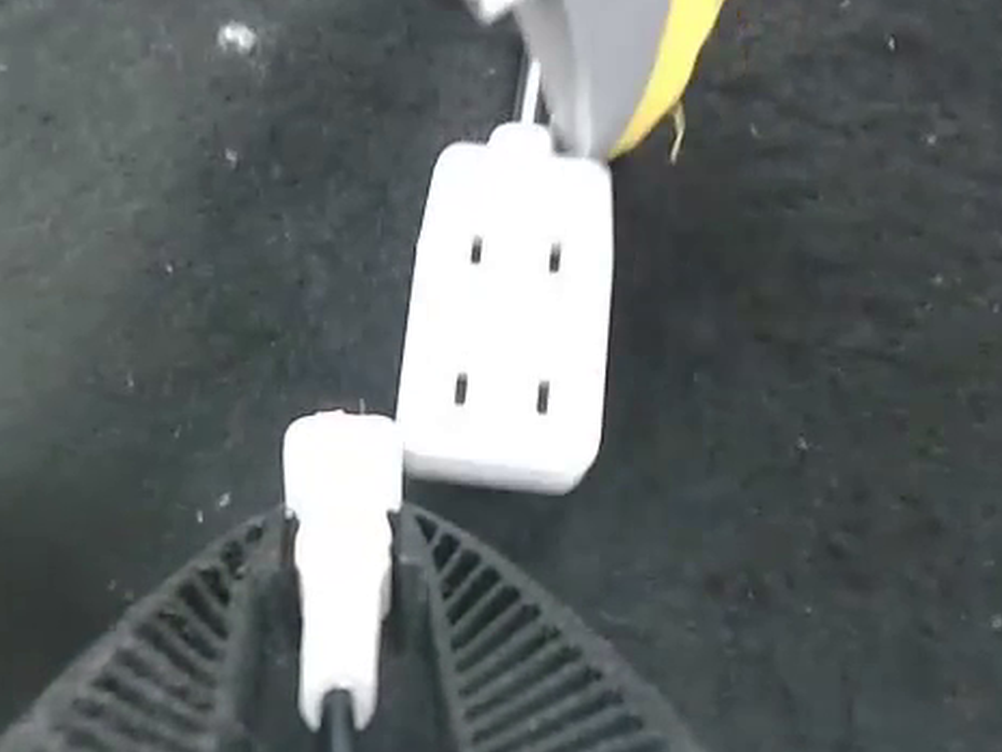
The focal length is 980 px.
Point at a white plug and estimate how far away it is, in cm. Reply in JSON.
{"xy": [343, 485], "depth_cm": 12.4}
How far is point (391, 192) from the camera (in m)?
0.167
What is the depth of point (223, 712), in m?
0.092
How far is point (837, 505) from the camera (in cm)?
15.7
